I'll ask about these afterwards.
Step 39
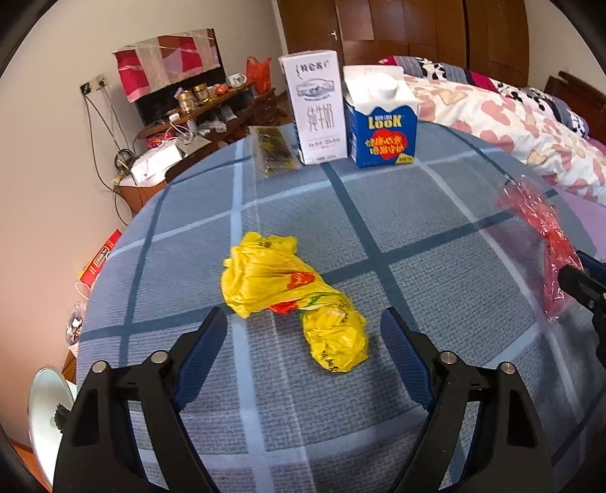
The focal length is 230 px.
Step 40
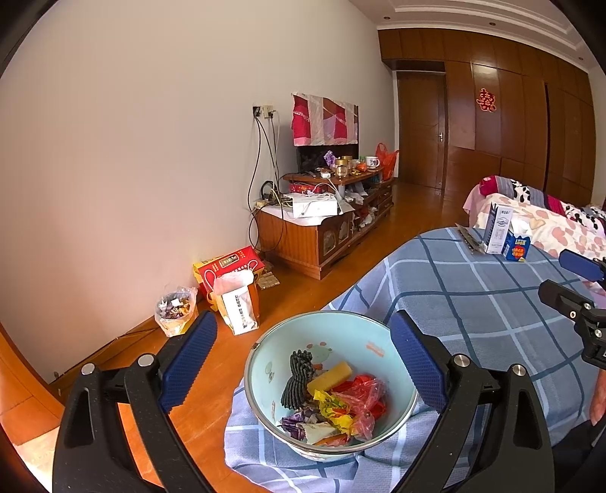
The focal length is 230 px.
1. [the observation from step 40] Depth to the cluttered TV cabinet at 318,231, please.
Approximately 1281 mm
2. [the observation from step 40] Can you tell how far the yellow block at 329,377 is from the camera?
Approximately 367 mm
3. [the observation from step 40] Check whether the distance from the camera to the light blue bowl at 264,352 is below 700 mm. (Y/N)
Y
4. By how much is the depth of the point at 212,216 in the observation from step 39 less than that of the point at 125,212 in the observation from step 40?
627 mm
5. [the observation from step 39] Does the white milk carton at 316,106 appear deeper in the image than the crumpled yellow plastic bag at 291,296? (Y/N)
Y
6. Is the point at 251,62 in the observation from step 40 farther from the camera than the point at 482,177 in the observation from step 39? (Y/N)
Y
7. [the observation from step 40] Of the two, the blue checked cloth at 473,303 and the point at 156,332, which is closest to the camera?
The blue checked cloth at 473,303
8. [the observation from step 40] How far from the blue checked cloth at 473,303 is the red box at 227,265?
Approximately 1105 mm
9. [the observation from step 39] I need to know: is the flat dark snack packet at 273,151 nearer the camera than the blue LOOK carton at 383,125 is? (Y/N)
N
